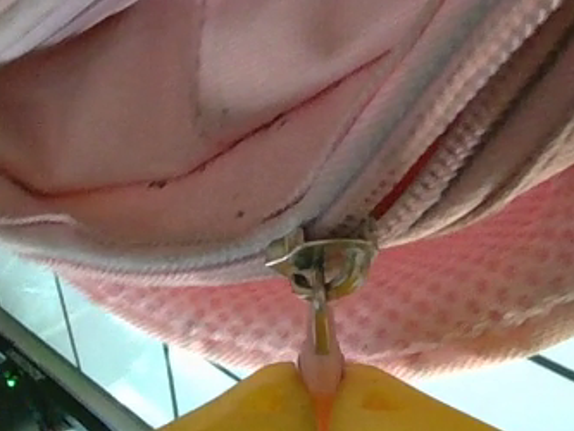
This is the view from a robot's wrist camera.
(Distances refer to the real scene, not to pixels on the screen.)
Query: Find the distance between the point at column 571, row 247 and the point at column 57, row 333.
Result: 411 mm
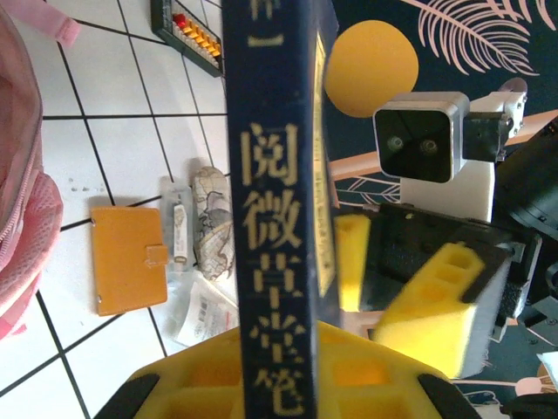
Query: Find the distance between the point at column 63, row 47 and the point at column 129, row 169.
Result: 134 mm
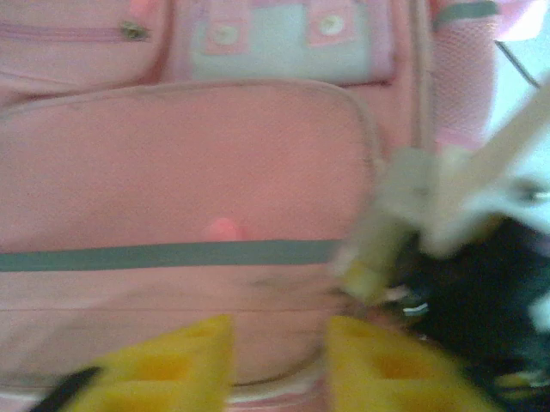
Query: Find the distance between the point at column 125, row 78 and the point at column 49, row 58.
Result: 48 mm
